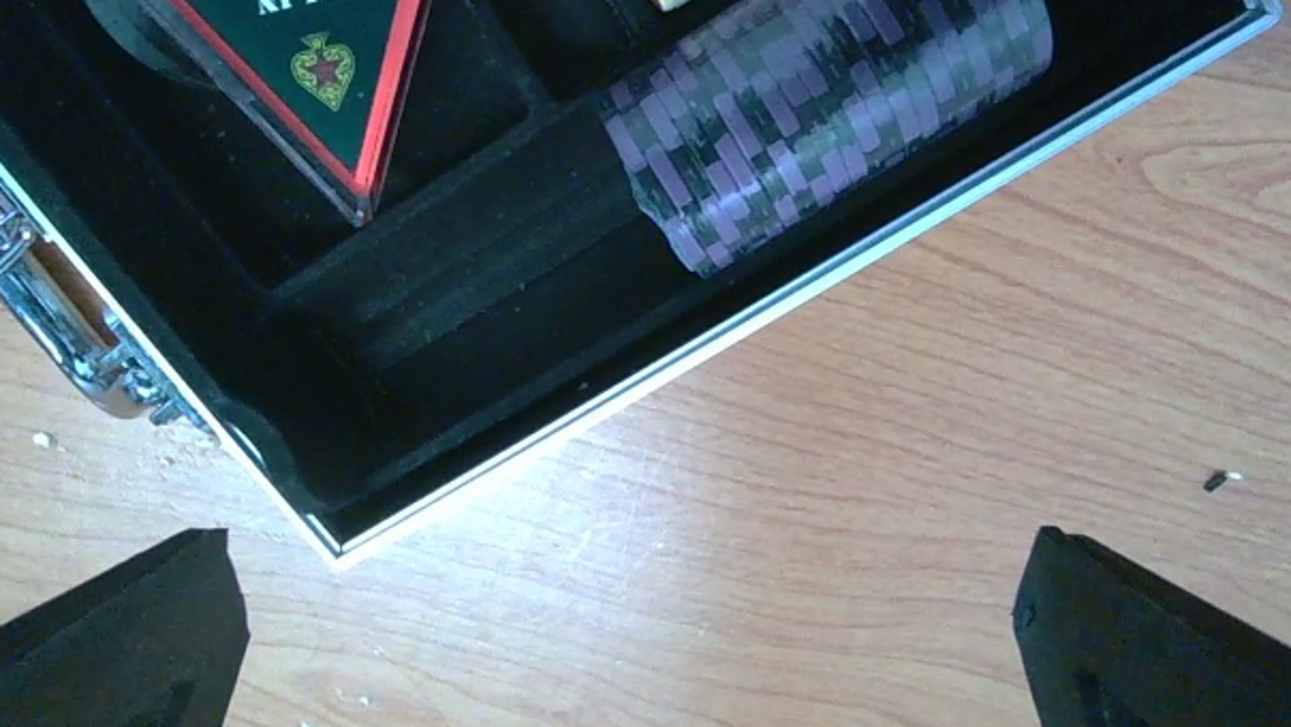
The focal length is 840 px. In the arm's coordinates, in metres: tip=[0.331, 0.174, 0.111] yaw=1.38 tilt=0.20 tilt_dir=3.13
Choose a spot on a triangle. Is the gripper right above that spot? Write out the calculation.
Triangle: at (302, 7)
Where the gripper would land: (648, 366)
Offset right in the picture ≈ -0.067 m
Offset up in the picture ≈ 0.067 m
Picture right, in the arm's axes = (cos(yaw), sin(yaw)) = (cos(1.38), sin(1.38)) = (0.190, 0.982)
Picture up, in the arm's axes = (-sin(yaw), cos(yaw)) = (-0.982, 0.190)
Move = offset right · picture right + offset up · picture up = -0.067 · (0.190, 0.982) + 0.067 · (-0.982, 0.190) = (-0.079, -0.053) m
Target = tip + move = (0.331, 0.174) + (-0.079, -0.053) = (0.252, 0.121) m
Distance to move = √((-0.079)² + (-0.053)²) = 0.095 m
Lined up (within 0.02 m)? 0.095 ≥ 0.02, so no
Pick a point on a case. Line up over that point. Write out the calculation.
Case: at (372, 366)
Where the gripper would land: (648, 366)
Offset right in the picture ≈ -0.065 m
Offset up in the picture ≈ -0.012 m
Picture right, in the arm's axes = (cos(yaw), sin(yaw)) = (cos(1.38), sin(1.38)) = (0.190, 0.982)
Picture up, in the arm's axes = (-sin(yaw), cos(yaw)) = (-0.982, 0.190)
Move = offset right · picture right + offset up · picture up = -0.065 · (0.190, 0.982) + (-0.012) · (-0.982, 0.190) = (-0.001, -0.066) m
Target = tip + move = (0.331, 0.174) + (-0.001, -0.066) = (0.330, 0.108) m
Distance to move = √((-0.001)² + (-0.066)²) = 0.066 m
Lined up before the move (within 0.02 m)? 0.066 ≥ 0.02, so no
